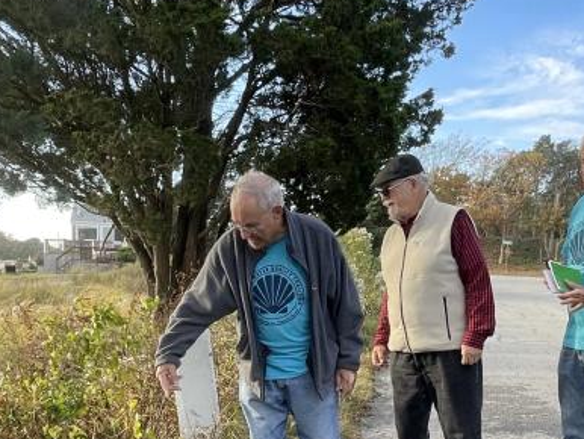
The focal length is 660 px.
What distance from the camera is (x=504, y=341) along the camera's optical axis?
10.3m

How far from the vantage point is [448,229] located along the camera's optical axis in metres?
3.11

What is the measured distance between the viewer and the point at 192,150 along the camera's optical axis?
10010mm

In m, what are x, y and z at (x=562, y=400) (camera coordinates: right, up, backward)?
(1.33, -0.89, -3.01)

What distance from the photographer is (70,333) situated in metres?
4.13

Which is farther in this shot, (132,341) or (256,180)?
(132,341)

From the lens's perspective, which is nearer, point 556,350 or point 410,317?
point 410,317

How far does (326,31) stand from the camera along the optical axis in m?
10.1

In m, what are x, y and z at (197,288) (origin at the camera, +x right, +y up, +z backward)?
(-0.42, -0.33, -3.03)

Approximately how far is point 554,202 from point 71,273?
30861 millimetres

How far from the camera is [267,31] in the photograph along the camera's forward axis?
10.3m

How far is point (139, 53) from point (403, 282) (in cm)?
784

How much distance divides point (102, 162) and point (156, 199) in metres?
0.95

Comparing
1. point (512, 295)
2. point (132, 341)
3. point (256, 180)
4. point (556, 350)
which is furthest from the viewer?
point (512, 295)

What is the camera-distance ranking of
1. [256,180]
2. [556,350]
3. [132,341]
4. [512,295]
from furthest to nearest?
[512,295]
[556,350]
[132,341]
[256,180]

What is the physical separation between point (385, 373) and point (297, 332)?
577 cm

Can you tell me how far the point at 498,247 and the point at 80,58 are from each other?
36061 millimetres

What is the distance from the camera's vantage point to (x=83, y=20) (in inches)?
175

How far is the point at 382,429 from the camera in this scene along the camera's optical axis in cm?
542

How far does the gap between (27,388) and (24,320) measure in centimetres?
159

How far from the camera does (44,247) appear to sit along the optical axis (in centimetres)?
4254

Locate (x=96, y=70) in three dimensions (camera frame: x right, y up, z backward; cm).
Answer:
(-279, 206, -1038)

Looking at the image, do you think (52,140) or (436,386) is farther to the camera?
(52,140)
